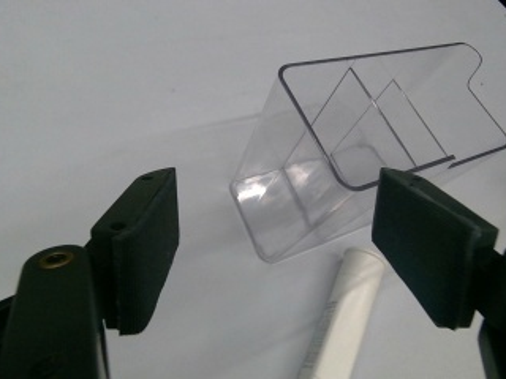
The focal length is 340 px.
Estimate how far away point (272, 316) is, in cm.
19.6
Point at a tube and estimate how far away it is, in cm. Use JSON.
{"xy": [347, 316], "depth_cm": 18.7}
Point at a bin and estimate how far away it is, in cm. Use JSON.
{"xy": [362, 150], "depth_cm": 26.9}
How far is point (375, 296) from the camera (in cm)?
19.7
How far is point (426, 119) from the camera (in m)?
0.220
